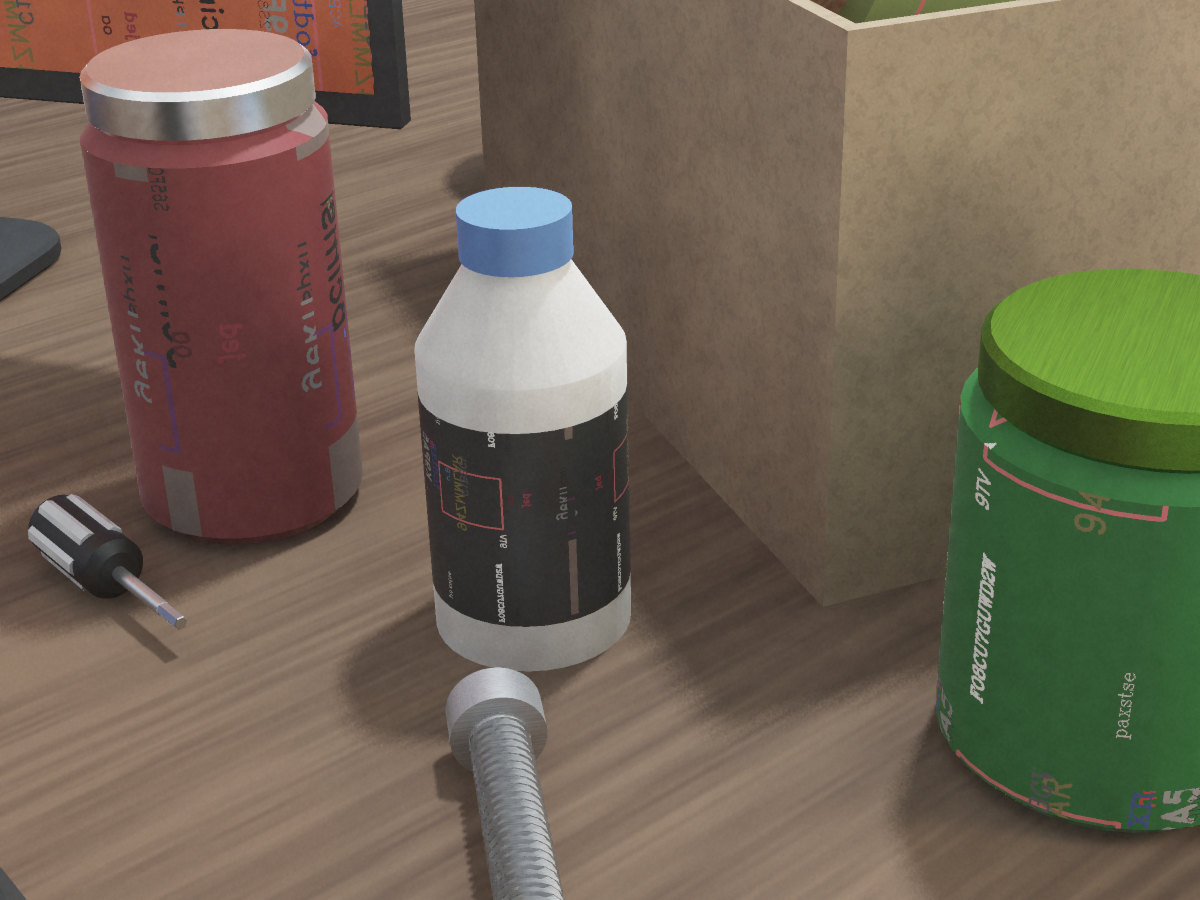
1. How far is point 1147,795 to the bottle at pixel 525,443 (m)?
roughly 0.17 m
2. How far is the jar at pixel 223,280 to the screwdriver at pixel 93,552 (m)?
roughly 0.09 m
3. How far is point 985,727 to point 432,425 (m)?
roughly 0.16 m
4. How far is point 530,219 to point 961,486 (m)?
roughly 0.13 m
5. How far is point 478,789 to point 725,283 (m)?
roughly 0.18 m
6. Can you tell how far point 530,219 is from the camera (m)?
roughly 0.46 m
